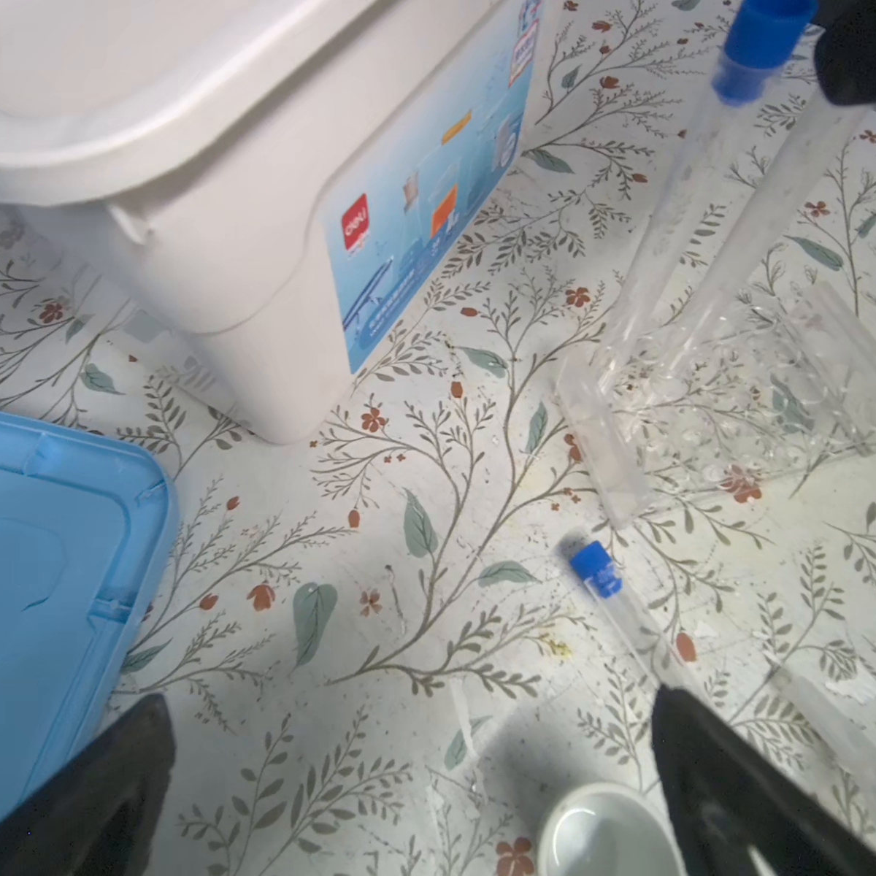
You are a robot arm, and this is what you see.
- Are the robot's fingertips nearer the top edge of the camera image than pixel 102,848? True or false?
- true
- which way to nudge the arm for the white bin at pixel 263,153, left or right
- left
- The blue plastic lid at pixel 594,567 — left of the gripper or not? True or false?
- false
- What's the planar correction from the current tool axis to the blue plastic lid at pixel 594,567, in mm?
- 79 mm right, 52 mm down
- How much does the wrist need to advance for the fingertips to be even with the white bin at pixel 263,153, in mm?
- 82 mm
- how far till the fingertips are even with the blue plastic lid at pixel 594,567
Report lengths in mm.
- 102 mm
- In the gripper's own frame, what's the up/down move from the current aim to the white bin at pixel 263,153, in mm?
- 92 mm up
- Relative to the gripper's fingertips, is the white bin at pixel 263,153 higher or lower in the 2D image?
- higher
